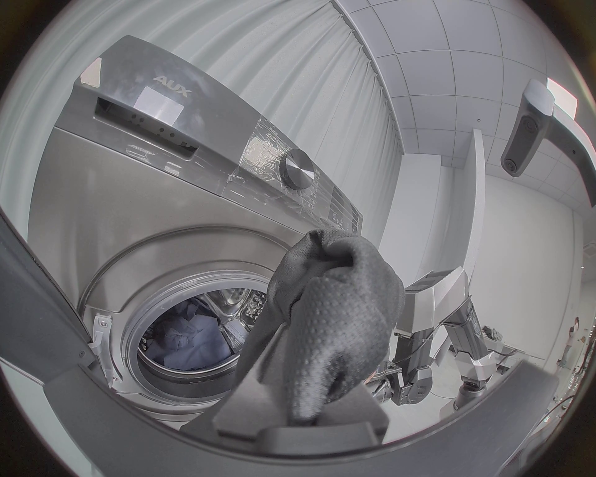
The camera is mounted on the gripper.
- closer to camera: the surface at <384, 188> or the surface at <173, 250>?
- The surface at <173, 250>.
- closer to camera: the surface at <425, 123> or the surface at <228, 214>?
- The surface at <228, 214>.
- Camera-to-surface at <426, 210> range?
- Roughly 6.9 feet from the viewpoint.
- what's the real distance the surface at <228, 214> to the surface at <408, 187>
- 9.9 feet
- how far between the surface at <384, 188> and the surface at <401, 130>
- Looks like 3.9 feet.
- In this photo, does the surface at <401, 130> lie less than 20 feet from the point the shot was taken from? Write 1 for yes and 0 for no.
- 1
- Depth of the surface at <408, 187> from the viewer?
- It's about 7.6 feet away.
